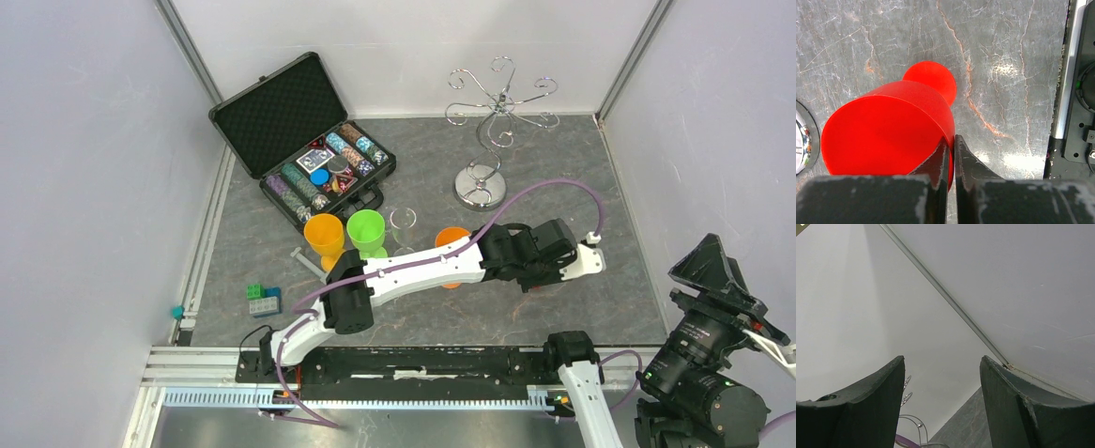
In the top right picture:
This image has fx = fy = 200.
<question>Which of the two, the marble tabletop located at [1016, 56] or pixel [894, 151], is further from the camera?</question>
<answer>the marble tabletop located at [1016, 56]</answer>
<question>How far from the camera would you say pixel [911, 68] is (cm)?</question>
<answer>25.7 centimeters</answer>
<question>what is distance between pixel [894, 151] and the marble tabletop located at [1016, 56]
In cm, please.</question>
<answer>19.7 centimeters</answer>
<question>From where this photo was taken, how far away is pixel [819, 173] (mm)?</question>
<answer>355 millimeters</answer>
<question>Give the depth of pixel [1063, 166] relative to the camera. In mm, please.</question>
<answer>264 millimeters</answer>
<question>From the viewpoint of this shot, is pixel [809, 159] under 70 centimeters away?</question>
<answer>yep</answer>
